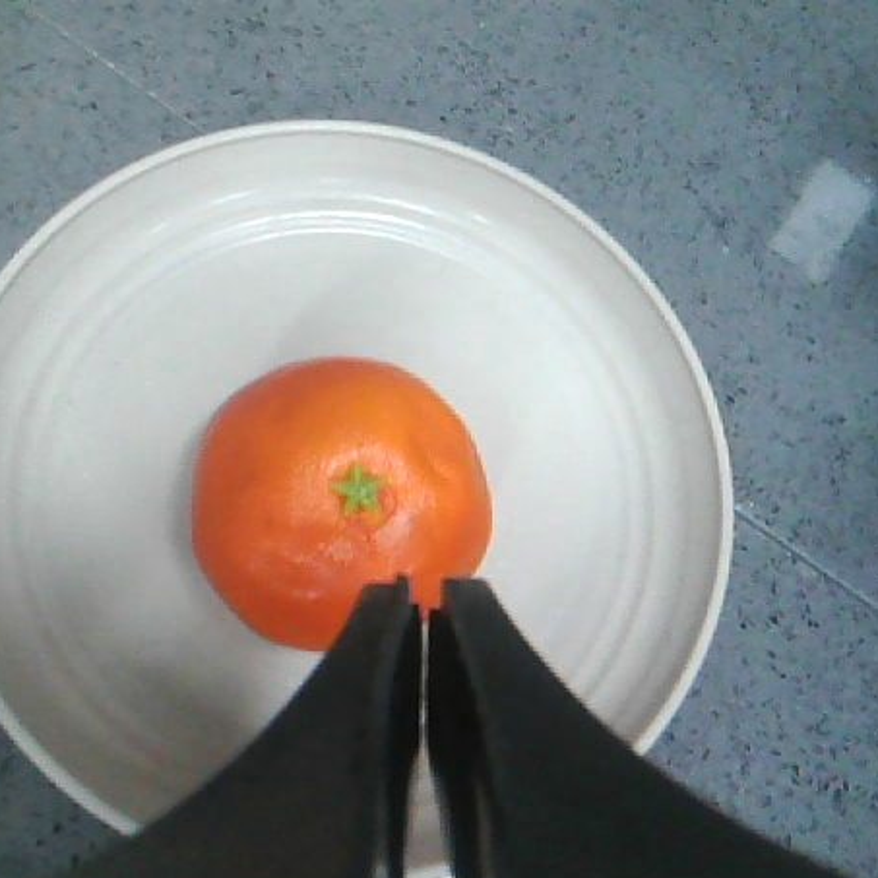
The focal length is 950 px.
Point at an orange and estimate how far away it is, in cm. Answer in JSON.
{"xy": [340, 475], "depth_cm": 20.2}
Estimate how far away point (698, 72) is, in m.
0.337
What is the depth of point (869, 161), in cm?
33.8
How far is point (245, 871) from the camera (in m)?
0.061
